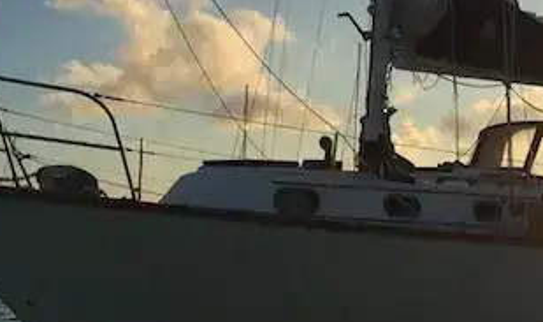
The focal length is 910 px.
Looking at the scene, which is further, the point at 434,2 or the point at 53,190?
the point at 434,2

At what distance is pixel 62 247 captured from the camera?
31.3ft

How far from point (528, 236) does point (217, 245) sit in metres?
4.19

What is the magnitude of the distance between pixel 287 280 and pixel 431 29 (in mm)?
4968

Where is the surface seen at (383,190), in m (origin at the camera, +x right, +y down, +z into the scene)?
(1.45, 0.38, 11.67)

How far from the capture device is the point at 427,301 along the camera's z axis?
10835 mm

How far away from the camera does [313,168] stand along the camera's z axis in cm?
1214

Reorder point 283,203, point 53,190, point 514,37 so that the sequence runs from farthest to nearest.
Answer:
1. point 514,37
2. point 283,203
3. point 53,190

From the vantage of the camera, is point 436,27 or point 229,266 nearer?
point 229,266

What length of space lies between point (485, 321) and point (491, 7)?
186 inches

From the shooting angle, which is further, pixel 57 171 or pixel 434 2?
pixel 434 2

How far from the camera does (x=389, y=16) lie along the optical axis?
43.3 ft

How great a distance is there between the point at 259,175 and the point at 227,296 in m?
2.07

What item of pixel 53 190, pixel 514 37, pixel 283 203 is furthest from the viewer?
pixel 514 37

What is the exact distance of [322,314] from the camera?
10.4m

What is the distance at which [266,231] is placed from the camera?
9.76 meters

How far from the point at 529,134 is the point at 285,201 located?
17.7 feet

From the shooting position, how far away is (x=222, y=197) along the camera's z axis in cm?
1152

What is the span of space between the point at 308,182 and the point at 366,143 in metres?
1.60

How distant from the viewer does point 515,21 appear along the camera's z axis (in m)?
13.5

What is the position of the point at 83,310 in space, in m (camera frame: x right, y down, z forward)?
(-1.99, 1.58, 9.86)

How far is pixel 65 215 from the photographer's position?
30.9 feet

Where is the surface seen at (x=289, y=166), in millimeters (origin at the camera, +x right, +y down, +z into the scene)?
(235, 67, 11932)
